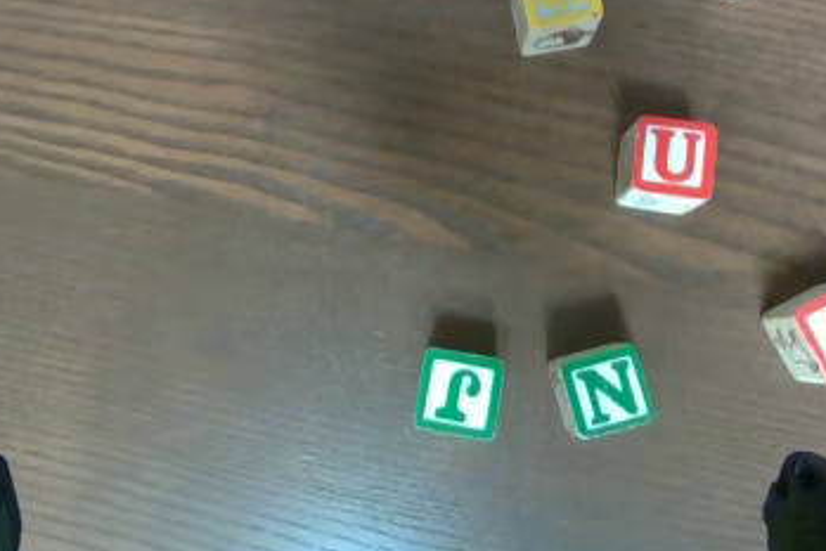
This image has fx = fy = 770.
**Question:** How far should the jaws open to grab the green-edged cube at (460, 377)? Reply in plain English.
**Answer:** roughly 3.0 cm

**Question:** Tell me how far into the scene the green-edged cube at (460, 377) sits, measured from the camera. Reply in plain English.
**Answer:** 28.6 cm.

